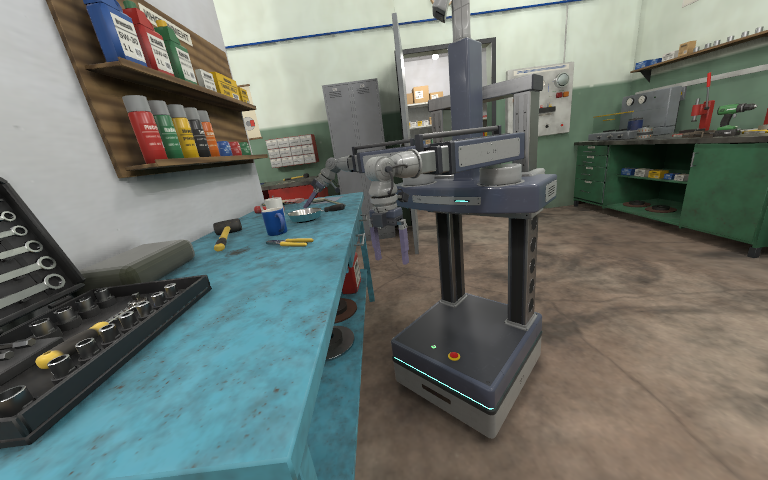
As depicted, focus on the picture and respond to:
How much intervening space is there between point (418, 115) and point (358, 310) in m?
5.623

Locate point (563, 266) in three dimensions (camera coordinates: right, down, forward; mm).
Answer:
(1455, 215, 2300)

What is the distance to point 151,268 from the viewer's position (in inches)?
29.24

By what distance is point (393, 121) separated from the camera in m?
3.584

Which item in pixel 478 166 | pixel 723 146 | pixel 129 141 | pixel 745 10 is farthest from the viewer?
pixel 745 10

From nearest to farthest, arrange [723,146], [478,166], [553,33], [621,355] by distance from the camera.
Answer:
[478,166]
[621,355]
[723,146]
[553,33]

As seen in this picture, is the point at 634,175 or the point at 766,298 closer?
the point at 766,298

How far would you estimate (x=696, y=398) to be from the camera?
112.2 centimetres

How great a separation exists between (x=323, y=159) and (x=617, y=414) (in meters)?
3.551

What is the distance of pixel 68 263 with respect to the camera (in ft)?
2.089

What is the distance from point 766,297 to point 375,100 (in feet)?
10.806

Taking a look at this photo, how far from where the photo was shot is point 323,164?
371.9cm

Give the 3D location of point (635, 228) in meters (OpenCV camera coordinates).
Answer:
(2.550, -0.117, 2.877)

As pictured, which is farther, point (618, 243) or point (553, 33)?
point (553, 33)

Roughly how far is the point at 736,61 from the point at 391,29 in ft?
10.643

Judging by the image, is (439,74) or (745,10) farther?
(439,74)

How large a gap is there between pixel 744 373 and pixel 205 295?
2055mm

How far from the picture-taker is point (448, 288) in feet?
4.825

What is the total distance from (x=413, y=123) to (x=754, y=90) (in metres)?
4.415

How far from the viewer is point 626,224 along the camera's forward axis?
3.014m

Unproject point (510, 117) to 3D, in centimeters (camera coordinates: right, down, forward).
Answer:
(158.0, -153.0, 354.4)

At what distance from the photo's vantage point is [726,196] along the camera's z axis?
84.40 inches

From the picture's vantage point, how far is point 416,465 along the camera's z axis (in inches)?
40.01
